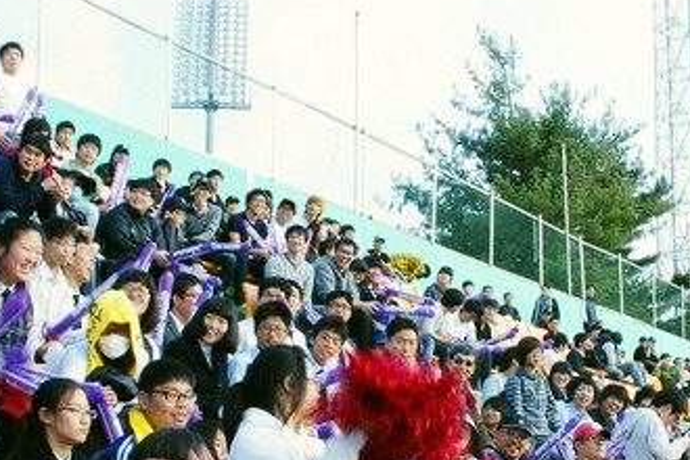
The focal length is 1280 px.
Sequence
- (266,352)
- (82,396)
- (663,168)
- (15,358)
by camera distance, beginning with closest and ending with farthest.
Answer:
(266,352), (82,396), (15,358), (663,168)

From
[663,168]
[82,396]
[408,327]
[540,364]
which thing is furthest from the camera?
[663,168]

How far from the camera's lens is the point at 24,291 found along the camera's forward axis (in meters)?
6.18

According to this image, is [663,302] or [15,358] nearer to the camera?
[15,358]

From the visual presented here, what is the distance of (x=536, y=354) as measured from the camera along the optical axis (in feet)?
35.0

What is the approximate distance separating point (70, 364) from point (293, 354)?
2916 mm

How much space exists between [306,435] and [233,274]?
6.91 meters

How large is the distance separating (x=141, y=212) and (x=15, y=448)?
5.01 m

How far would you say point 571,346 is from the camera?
16.9m

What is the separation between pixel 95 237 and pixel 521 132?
96.3ft

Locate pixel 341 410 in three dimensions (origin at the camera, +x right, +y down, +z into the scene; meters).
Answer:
(-0.01, 0.44, 3.09)

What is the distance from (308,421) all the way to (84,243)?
3839mm

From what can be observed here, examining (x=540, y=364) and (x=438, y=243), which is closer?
(x=540, y=364)

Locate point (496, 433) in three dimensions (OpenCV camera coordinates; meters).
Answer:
(1.02, 1.37, 8.53)

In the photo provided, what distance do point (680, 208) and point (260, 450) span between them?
38.1 m

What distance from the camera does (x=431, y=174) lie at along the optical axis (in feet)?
69.4

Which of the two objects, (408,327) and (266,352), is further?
(408,327)

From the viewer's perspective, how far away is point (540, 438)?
10.1 metres

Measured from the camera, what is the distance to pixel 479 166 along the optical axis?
38.4 m

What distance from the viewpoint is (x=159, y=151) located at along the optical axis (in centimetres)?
1513

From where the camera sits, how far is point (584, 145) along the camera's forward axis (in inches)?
1483

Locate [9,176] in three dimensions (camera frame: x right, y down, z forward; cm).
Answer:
(-220, -34, 880)

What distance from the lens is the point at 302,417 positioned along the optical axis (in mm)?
3794
